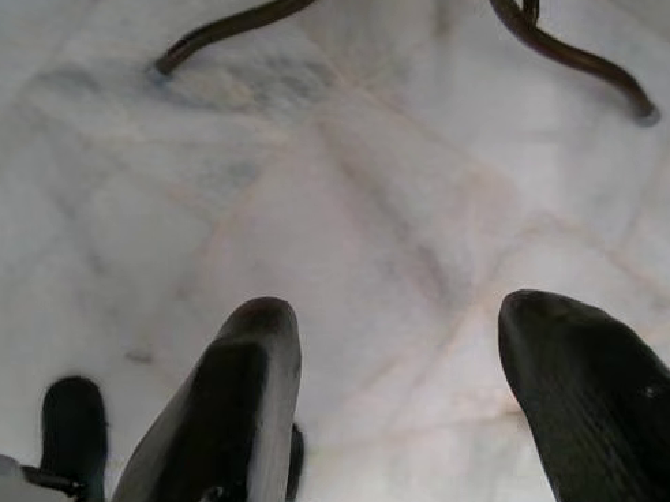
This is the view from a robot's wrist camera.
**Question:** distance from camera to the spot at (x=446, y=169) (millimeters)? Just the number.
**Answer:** 701

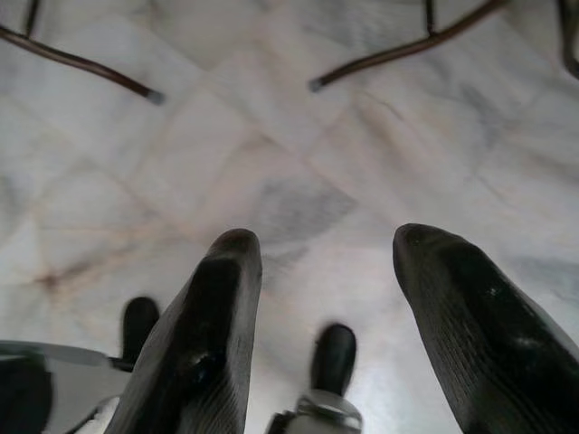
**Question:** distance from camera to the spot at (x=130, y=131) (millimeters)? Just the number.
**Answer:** 791

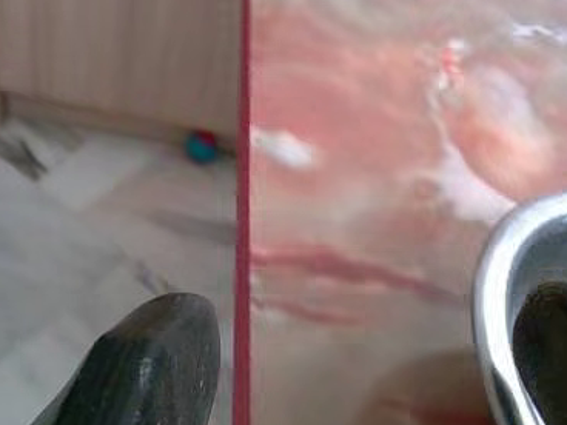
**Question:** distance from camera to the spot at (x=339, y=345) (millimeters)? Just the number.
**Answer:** 159

